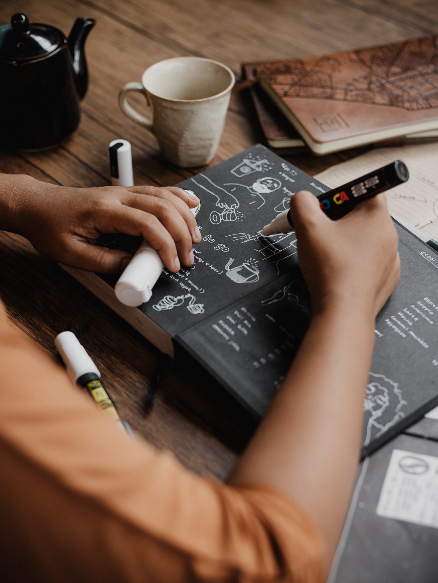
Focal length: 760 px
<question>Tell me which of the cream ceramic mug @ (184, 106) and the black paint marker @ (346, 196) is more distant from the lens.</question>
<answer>cream ceramic mug</answer>
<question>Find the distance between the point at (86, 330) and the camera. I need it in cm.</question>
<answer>57.7</answer>
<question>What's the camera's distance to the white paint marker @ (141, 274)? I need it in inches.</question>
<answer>21.4</answer>
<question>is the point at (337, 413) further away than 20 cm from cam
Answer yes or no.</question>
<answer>Yes</answer>
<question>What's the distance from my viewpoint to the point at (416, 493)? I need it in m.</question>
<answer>0.484</answer>
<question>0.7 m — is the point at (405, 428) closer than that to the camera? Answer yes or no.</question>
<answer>Yes</answer>
